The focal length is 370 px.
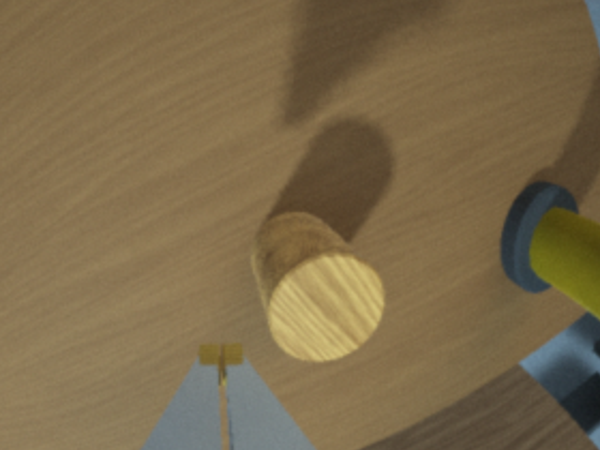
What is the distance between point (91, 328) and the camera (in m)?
0.211

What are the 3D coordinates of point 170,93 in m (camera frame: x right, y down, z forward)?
(-0.068, -0.076, 0.189)

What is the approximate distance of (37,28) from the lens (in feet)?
0.516

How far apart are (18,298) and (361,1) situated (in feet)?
0.969

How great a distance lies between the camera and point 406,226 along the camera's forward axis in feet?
0.798

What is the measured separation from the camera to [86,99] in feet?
0.581

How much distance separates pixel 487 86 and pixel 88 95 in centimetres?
25.8

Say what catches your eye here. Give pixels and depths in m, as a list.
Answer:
- cylinder (313,288): 0.154 m

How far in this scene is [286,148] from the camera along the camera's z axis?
212 millimetres

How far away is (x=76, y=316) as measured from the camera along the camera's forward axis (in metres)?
0.206

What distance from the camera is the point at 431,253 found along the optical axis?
10.01 inches

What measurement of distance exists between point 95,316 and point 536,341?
401mm

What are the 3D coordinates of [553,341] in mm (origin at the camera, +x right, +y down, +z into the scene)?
(1383, 528, 1586)

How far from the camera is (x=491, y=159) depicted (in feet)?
0.809
